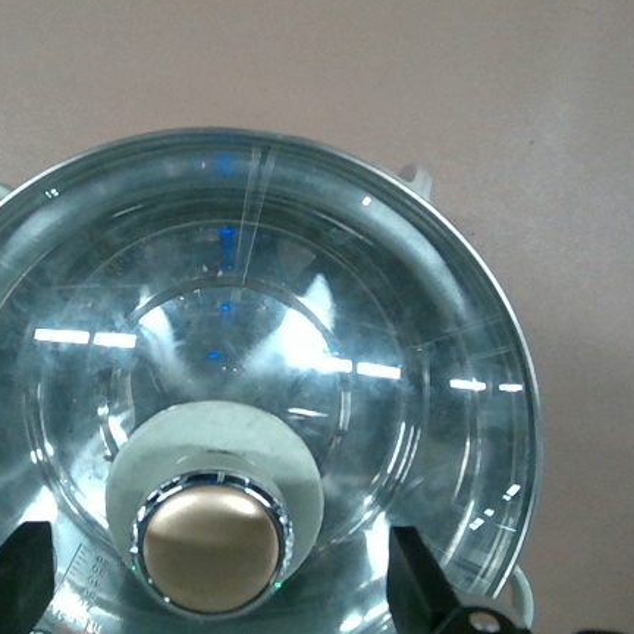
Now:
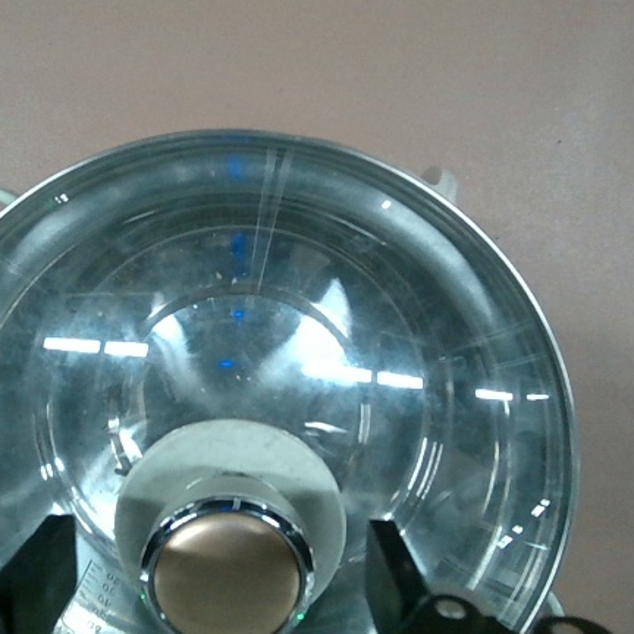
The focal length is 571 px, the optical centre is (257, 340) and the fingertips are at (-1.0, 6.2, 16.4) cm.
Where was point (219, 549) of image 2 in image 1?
[204, 519]
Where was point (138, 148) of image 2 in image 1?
[127, 145]
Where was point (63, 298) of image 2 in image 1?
[55, 289]
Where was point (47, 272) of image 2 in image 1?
[40, 262]
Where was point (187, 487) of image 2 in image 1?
[173, 464]
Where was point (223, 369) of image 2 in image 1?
[209, 358]
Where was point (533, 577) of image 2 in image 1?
[499, 556]
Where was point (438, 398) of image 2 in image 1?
[414, 385]
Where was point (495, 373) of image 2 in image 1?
[468, 364]
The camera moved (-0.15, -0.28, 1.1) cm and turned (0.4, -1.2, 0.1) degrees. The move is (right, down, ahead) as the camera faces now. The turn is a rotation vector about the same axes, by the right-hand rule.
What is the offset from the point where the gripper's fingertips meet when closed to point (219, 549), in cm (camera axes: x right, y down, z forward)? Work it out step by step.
Match in image 1: (204, 519)
Lens distortion: small
With the camera's turn undone = (204, 519) rotated by (-0.4, 1.2, -0.1) degrees = (216, 523)
Parallax in y = 523 − 549 = -26 px
Pixels from centre = 523 − 340 = 183 px
Depth = (focal length × move down − pixels from centre × move ahead) ÷ parallax = (571 × (-0.28) − 183 × 1.1) ÷ (-26) = (-159.88 − 201.3) ÷ (-26) = -361.18 ÷ (-26) = 13.9 cm
Right of the camera = (x − centre x) × depth ÷ focal length = (219 − 257) × 13.9 ÷ 571 = -0.9 cm
Down from the camera = (y − centre y) × depth ÷ focal length = (549 − 340) × 13.9 ÷ 571 = 5.1 cm
From the fingertips = (right, down, depth) − fingertips = (-0.9, 5.1, 13.9) − (-1.0, 6.2, 16.4) = (0.1, -1.1, -2.5) cm
Is that point where the fingertips would close? maybe
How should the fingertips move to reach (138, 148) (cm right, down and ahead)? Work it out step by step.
Match in image 1: (127, 145)
Lens distortion: small
With the camera's turn undone = (127, 145) rotated by (-0.4, 1.2, -0.1) degrees = (139, 151)
Parallax in y = 151 − 148 = 3 px, too small to triangulate
Depth by eye ≈ 18.1 cm
Right of the camera = (x − centre x) × depth ÷ focal length = (138 − 257) × 18.1 ÷ 571 = -3.8 cm
Down from the camera = (y − centre y) × depth ÷ focal length = (148 − 340) × 18.1 ÷ 571 = -6.1 cm
From the fingertips = (right, down, depth) − fingertips = (-3.8, -6.1, 18.1) − (-1.0, 6.2, 16.4) = (-2.8, -12.3, 1.7) cm
Is that point where the fingertips would close? no
